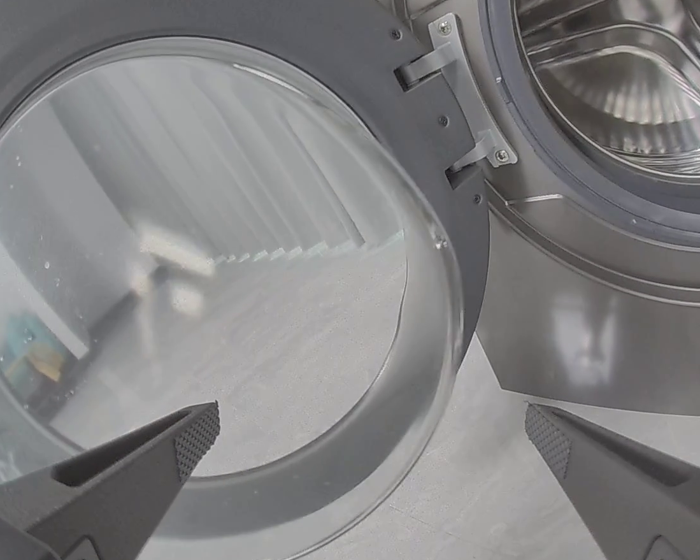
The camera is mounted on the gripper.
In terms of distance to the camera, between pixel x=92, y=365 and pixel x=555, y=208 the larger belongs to pixel x=92, y=365.
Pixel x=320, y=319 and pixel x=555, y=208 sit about 862 mm from each other.
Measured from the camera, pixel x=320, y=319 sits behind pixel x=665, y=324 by 805 mm.
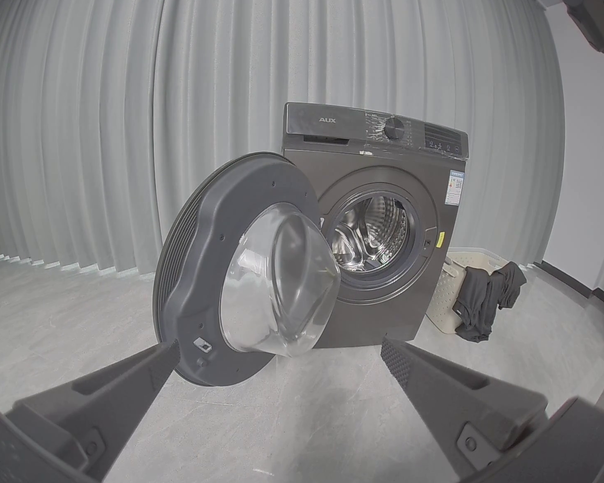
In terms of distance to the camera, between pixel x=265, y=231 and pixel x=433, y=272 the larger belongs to pixel x=433, y=272.
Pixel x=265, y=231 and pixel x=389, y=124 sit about 465 mm from each other.
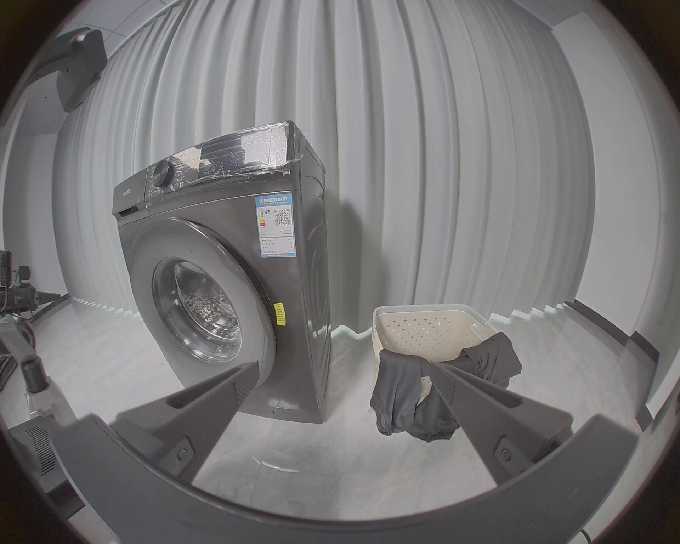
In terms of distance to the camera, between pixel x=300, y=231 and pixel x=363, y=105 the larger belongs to pixel x=363, y=105.
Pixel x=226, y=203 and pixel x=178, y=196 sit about 127 mm from each other.
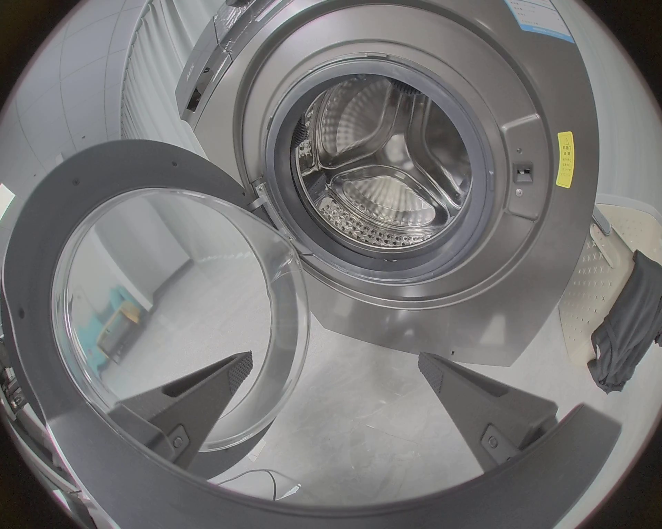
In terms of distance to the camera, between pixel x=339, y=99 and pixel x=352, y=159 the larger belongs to pixel x=352, y=159.
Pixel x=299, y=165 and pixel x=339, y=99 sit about 227 mm from each other.
